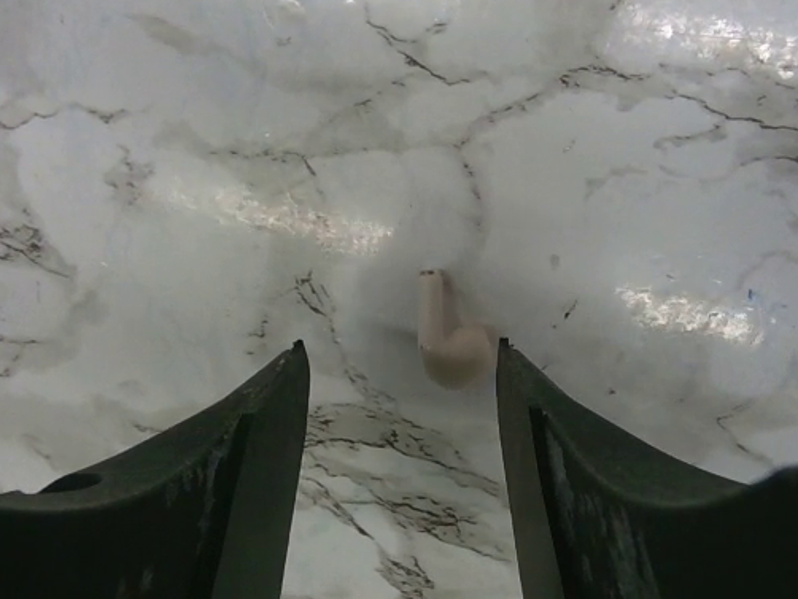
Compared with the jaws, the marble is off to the left.
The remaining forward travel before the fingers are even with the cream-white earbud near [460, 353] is 0.015 m.
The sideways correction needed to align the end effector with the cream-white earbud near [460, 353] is 0.015 m to the right.
